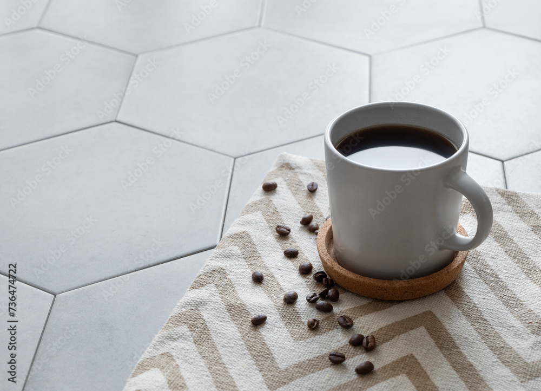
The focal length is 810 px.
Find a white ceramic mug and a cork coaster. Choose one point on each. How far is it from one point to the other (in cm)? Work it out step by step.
White ceramic mug: pixel (401, 199), depth ≈ 45.2 cm
Cork coaster: pixel (385, 285), depth ≈ 48.5 cm
Offset across the image ≈ 5.1 cm
Depth offset = 48.5 − 45.2 = 3.3 cm
Total distance = √(offset across the image² + depth offset²) = √(5.1² + 3.3²) = 6.1 cm
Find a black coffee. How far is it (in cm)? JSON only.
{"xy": [396, 147], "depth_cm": 49.0}
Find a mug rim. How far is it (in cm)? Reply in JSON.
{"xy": [403, 105], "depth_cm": 49.1}
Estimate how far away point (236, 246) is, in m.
0.543
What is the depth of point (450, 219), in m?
0.475
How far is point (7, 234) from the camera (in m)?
0.596
